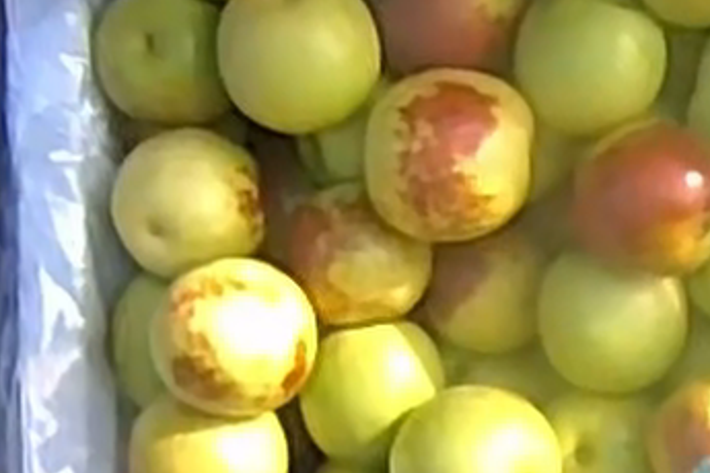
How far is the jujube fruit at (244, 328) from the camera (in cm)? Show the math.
Opposite edges: (151, 337), (318, 337)
Real span ≈ 4.2 cm
Span in the image = 318 − 151 = 167 px
Focal length ≈ 1630 px
Distance from the camera = focal length × real span / span in the image = 1630 × 4.2 / 167 = 41.0 cm
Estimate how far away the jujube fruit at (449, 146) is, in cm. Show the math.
Opposite edges: (449, 68), (449, 245)
Real span ≈ 4.3 cm
Span in the image = 245 − 68 = 177 px
Distance from the camera = focal length × real span / span in the image = 1630 × 4.3 / 177 = 39.6 cm
